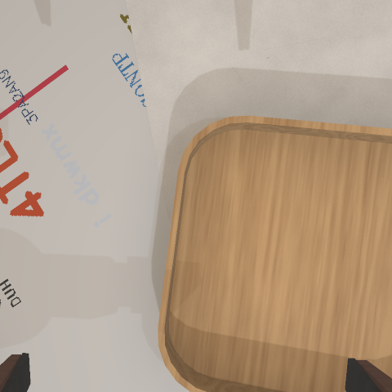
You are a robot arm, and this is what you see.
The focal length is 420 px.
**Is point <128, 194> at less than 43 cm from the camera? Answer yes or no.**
yes

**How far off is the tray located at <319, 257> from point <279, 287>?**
about 2.7 cm

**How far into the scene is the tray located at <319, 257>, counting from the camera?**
about 24.1 cm

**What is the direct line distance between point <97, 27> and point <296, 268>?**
about 18.2 cm

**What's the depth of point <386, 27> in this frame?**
about 24.5 cm

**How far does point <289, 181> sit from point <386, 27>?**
about 9.8 cm

